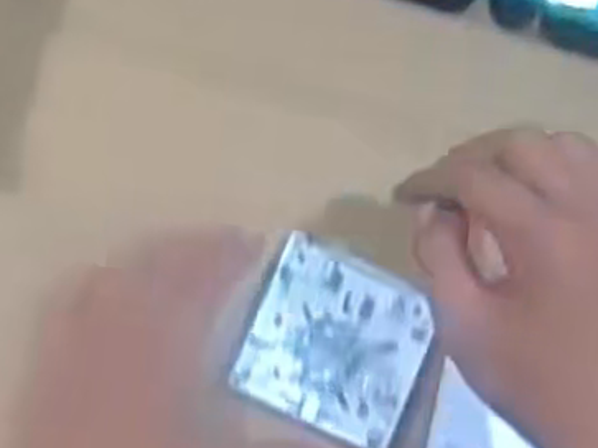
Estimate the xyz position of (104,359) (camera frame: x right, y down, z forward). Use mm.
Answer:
(-94, 66, 509)

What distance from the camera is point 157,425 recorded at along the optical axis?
508 mm

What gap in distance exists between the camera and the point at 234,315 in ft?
1.75

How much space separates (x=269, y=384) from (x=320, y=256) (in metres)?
0.07

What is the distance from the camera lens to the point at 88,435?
49.6 centimetres

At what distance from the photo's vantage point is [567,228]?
1.411 ft

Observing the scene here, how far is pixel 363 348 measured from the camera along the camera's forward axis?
1.803 feet

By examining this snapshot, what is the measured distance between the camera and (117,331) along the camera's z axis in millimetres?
515

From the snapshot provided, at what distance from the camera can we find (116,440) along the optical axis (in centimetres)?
50.0

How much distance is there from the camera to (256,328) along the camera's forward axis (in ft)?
1.76

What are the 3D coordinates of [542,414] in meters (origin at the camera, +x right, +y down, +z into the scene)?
(0.096, 0.076, 0.438)

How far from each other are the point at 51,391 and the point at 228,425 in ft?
0.29

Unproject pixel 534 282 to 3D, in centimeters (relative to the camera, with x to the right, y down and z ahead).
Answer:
(9.1, 2.4, 43.4)

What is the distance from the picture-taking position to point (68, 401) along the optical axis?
49.7 centimetres
